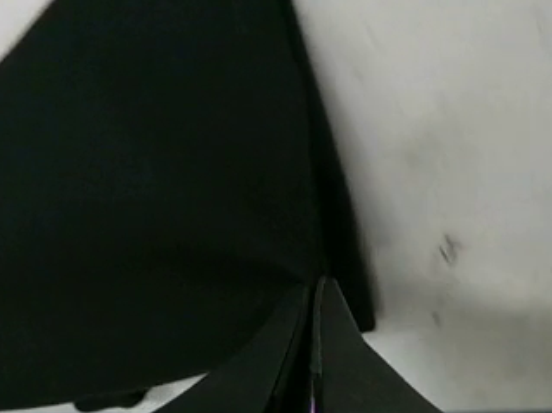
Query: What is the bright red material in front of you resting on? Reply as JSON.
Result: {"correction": "The material is black, not bright red", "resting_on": "a pale, marked surface"}
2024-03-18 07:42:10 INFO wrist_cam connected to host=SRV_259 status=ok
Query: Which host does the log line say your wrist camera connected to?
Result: SRV_259
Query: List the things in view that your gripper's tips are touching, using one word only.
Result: Cloth
Query: Tell me the distance from the viewpoint to the spot at pixel 289,88. Tell me briefly.
Result: 19.4 cm from the camera.
Query: Is the separation between the spot at pixel 523,7 and the camera under 20 cm? Answer yes or no.
Result: yes
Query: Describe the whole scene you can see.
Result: A large piece of dark, cloth-like material fills much of the left side of the view. It lies over a whitish surface that has a few dark smudges on the right. The dark tips of your gripper reach in from the bottom edge and meet the material.
Query: camera to the spot at pixel 457,294 distance pls
Answer in a sentence.
Result: The depth is 16.5 cm.
Query: Which is the far one, the cloth near 113,184 or the spot at pixel 545,268? Tell me briefly.
Result: the cloth near 113,184
